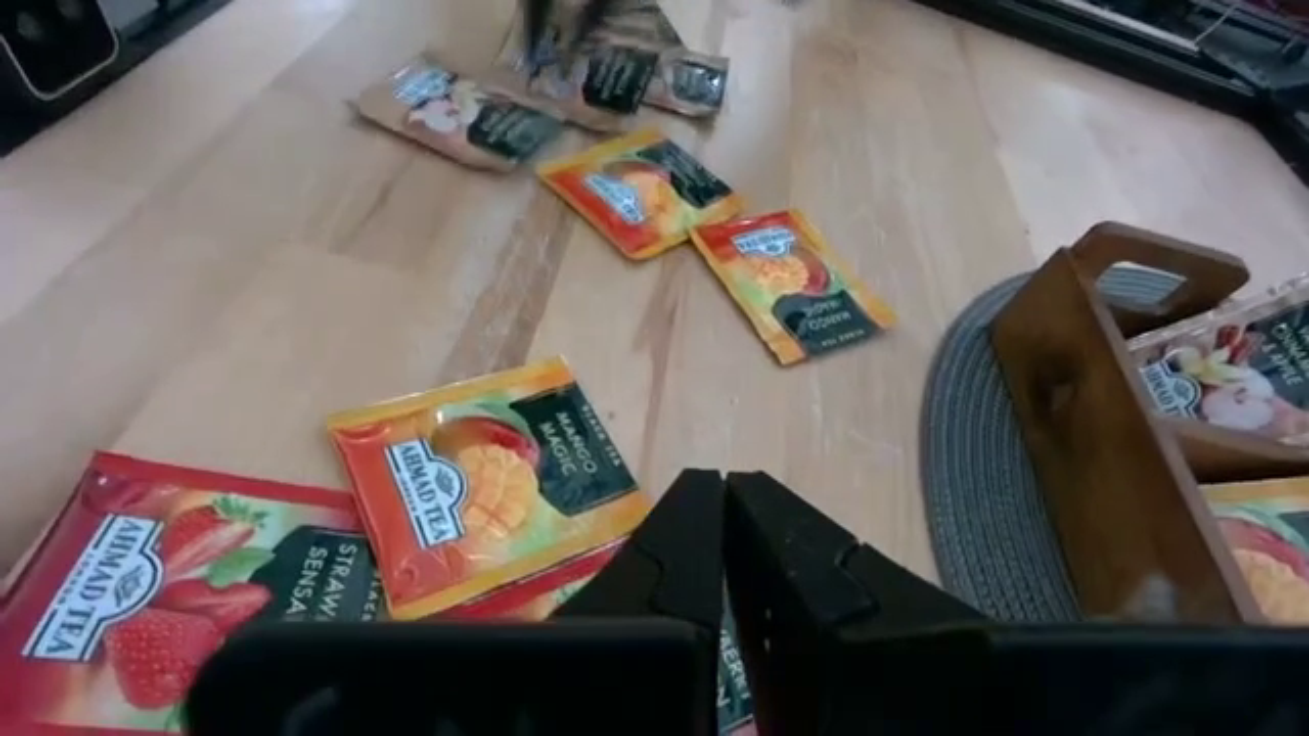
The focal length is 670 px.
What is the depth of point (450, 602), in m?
0.166
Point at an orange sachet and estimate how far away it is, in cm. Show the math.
Pixel: (491, 481)
Edges: (364, 521), (608, 438)
Apparent size = √((608 − 364)² + (521 − 438)²) = 258 px
True size ≈ 7.4 cm
Distance from the camera = focal length × true size / apparent size = 670 × 7.4 / 258 = 19.2 cm
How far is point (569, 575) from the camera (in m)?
0.179
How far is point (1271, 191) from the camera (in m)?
0.503
